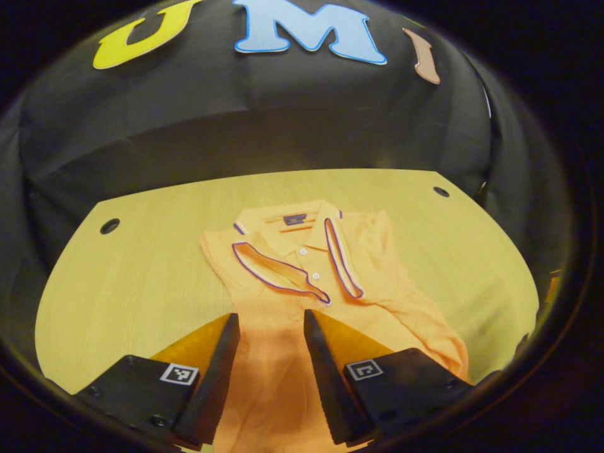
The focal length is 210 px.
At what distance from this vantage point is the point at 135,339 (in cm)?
14.3

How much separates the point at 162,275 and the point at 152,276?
0.018m

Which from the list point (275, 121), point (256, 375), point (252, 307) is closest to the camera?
point (256, 375)

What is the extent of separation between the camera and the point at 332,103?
41.8 centimetres

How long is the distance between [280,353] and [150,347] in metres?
0.155

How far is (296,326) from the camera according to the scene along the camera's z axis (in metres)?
0.184

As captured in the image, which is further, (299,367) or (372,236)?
(372,236)

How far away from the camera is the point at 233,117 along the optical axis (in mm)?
394

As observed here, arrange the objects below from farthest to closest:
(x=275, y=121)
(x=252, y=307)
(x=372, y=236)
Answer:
(x=275, y=121), (x=372, y=236), (x=252, y=307)

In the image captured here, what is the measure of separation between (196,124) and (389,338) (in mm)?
586

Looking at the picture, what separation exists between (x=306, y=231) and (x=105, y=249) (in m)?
0.404

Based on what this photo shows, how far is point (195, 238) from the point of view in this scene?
11.88 inches

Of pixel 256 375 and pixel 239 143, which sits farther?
pixel 239 143

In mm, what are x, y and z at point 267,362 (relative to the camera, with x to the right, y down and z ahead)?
(-27, 150, 152)

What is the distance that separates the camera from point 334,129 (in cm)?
47.4

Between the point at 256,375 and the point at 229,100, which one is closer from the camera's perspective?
the point at 256,375

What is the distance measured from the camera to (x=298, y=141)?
0.479 m

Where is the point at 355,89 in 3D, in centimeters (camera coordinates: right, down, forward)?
(15.8, -39.6, 39.1)

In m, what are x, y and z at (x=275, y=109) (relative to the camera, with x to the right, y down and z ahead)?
(-0.050, -0.318, 0.405)

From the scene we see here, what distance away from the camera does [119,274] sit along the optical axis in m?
0.219

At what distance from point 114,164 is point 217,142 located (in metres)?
0.336

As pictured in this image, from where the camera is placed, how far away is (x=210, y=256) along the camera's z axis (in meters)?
0.252

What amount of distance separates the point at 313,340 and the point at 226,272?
0.554ft
